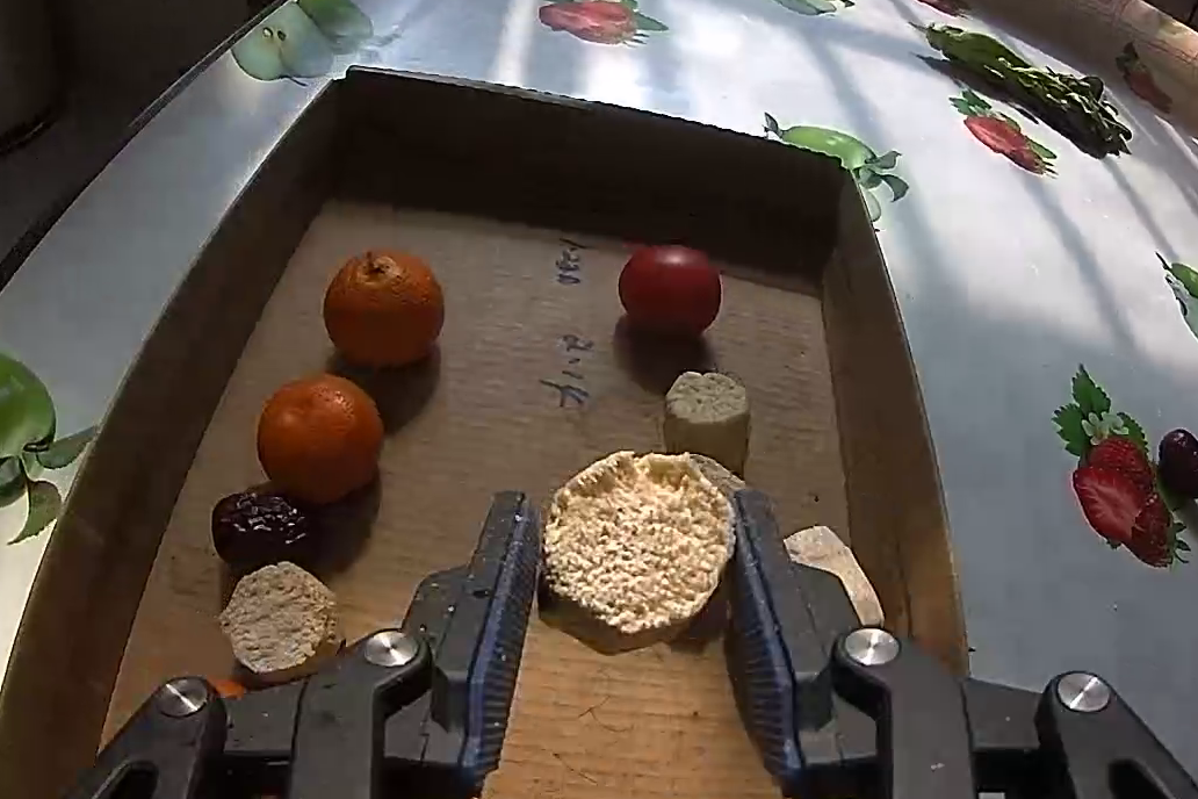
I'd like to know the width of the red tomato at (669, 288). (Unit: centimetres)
3.1 centimetres
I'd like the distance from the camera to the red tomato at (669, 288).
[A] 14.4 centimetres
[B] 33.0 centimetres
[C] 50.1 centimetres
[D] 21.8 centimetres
D
